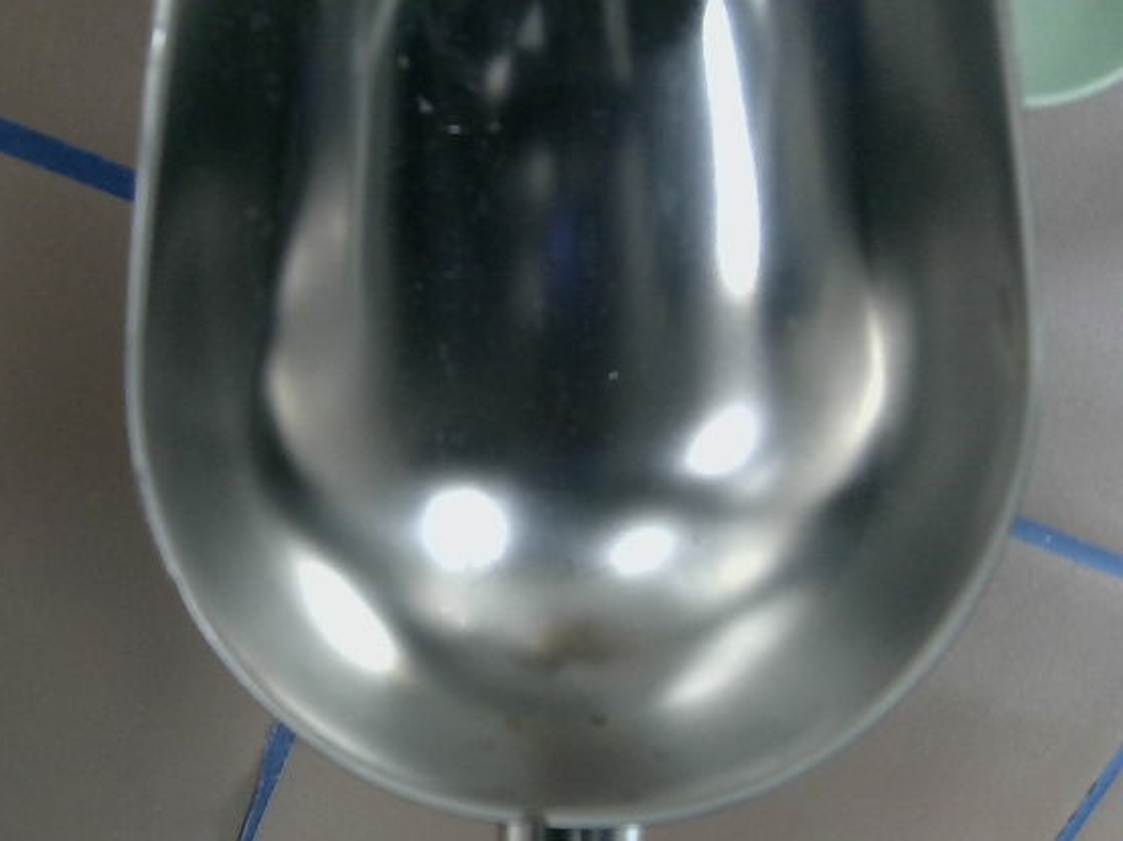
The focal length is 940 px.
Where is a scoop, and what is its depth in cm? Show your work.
Location: (580, 345)
Opposite edges: (140, 486), (1014, 486)
Apparent span = 1014 - 140 = 874 px
Physical span ≈ 12.5 cm
Distance = focal length * physical span / apparent span = 940 * 12.5 / 874 = 13.4 cm
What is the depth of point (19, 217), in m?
0.289
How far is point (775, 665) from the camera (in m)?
0.126
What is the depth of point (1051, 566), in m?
0.415
